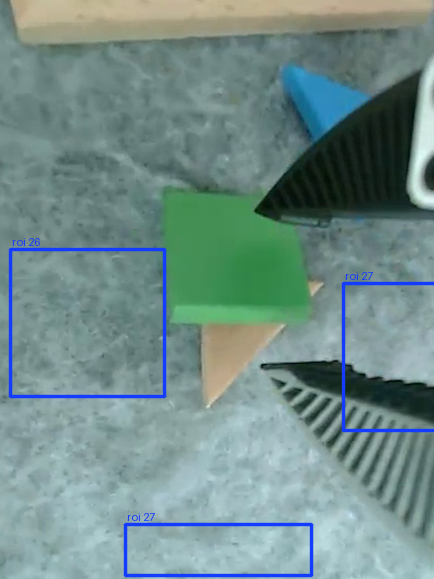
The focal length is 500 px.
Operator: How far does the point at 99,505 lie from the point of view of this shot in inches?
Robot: I'd estimate 4.7 inches.
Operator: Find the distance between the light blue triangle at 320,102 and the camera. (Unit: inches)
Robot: Close to 5.4 inches.
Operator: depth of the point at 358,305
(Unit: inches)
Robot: 5.7 inches.
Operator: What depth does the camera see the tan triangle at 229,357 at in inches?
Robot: I'd estimate 5.0 inches.
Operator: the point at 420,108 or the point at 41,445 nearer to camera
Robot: The point at 420,108 is nearer the lens.
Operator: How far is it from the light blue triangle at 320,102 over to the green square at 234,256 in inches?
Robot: It's about 1.9 inches.
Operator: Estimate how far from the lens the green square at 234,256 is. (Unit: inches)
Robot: Roughly 4.9 inches.
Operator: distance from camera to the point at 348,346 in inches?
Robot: Its depth is about 5.7 inches.
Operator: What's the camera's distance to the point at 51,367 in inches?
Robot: Estimated at 4.7 inches.
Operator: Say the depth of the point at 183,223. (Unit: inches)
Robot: That's 4.9 inches.
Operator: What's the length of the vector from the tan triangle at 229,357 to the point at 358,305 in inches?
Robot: About 1.7 inches, straight-line.
